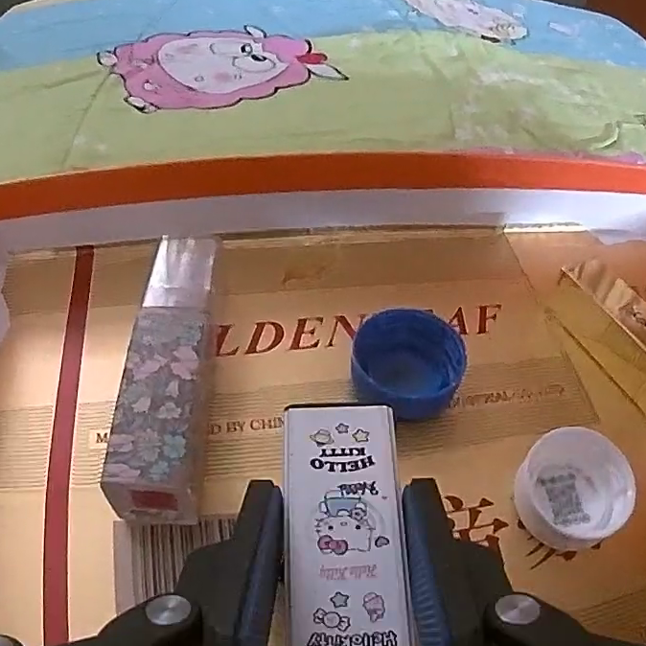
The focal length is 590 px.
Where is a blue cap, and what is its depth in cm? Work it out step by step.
Position in the image: (406, 362)
Opposite edges: (351, 365), (467, 365)
Span in pixels = 467 - 351 = 116 px
Actual span ≈ 3.1 cm
Distance = focal length · actual span / span in pixels = 590 · 3.1 / 116 = 15.8 cm
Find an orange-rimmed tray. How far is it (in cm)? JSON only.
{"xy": [351, 173], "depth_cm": 18.2}
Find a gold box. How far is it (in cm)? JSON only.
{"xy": [629, 347], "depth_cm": 16.0}
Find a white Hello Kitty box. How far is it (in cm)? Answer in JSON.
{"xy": [347, 577], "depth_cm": 10.9}
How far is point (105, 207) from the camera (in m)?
0.17
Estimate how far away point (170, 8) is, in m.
0.34
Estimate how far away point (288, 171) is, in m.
0.18
